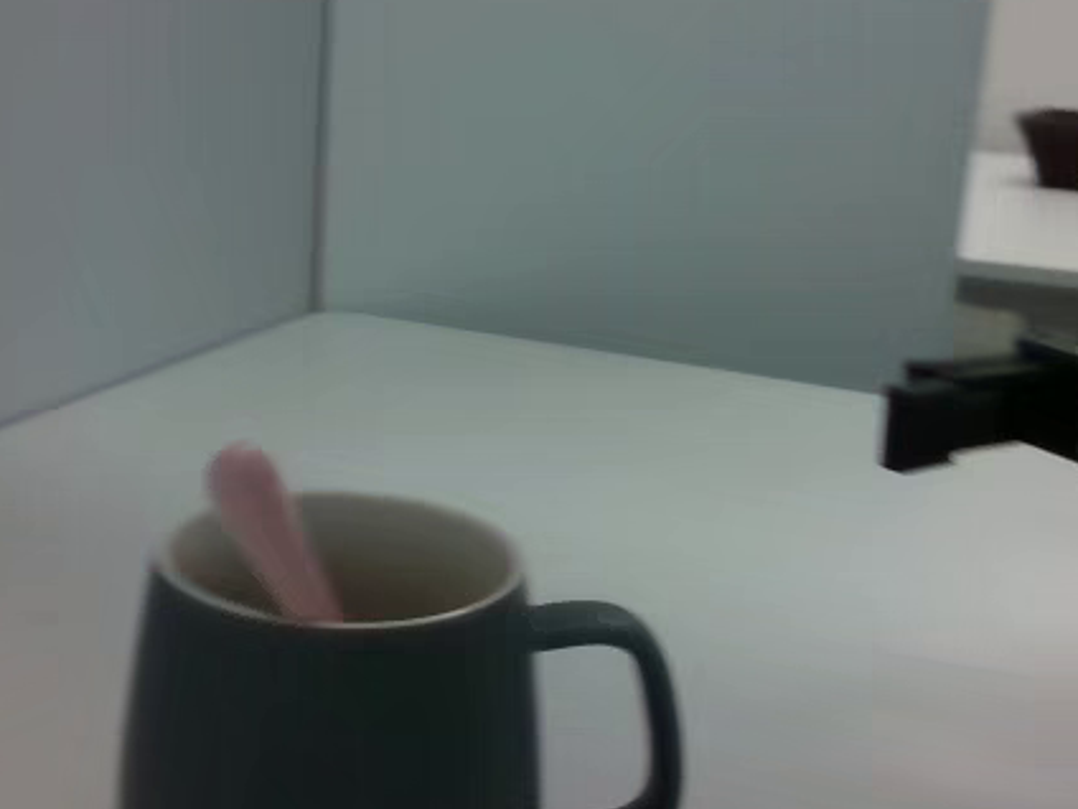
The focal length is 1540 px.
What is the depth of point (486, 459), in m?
0.680
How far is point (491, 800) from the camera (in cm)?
30.3
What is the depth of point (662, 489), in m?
0.651
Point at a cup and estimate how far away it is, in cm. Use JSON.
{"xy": [352, 759], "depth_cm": 28.7}
